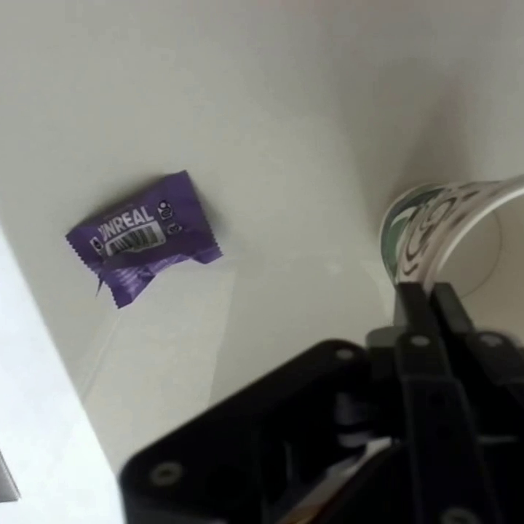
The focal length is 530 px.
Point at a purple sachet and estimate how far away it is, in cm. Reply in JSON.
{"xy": [151, 233], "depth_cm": 27.1}
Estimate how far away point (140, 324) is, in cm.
31.4
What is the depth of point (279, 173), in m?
0.27
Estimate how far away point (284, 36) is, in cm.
24.4
